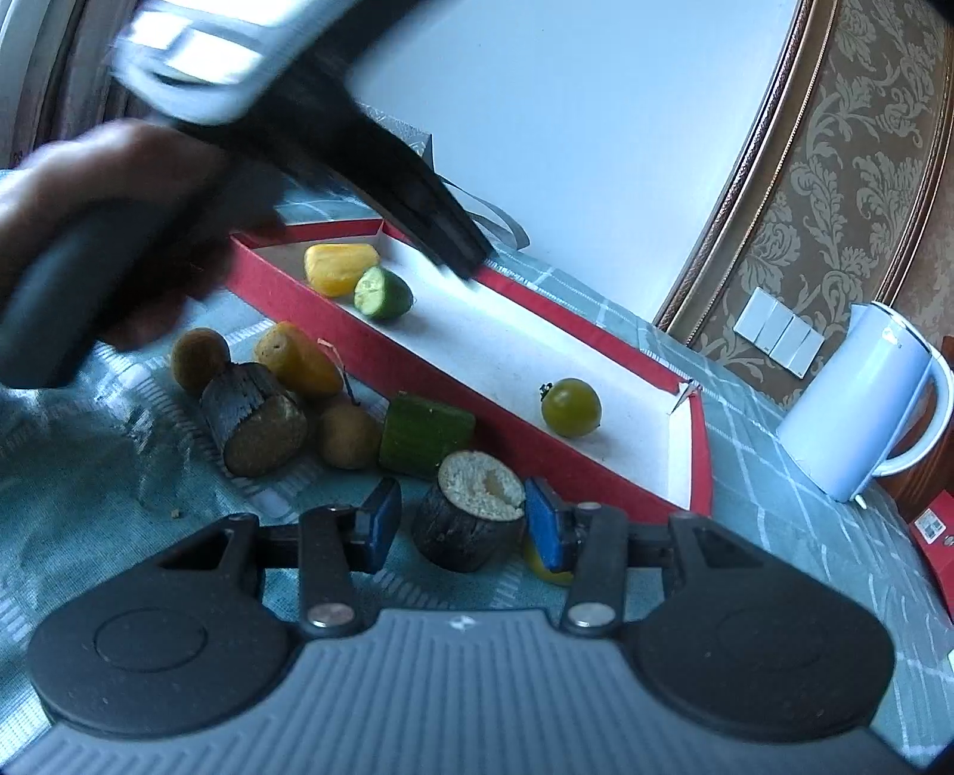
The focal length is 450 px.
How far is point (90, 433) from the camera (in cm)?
12.7
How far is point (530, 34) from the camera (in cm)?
63.8
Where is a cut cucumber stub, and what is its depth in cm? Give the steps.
Location: (382, 297)
Edges: (357, 283), (409, 309)
Span in pixels = sqrt((409 - 357)^2 + (309 - 283)^2) = 58 px
True span: about 3.8 cm
Distance = focal length * true span / span in pixels = 450 * 3.8 / 58 = 29.5 cm
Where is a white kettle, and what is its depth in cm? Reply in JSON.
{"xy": [839, 431], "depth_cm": 38.4}
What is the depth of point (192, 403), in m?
0.164
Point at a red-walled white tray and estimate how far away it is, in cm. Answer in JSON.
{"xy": [482, 346], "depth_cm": 31.9}
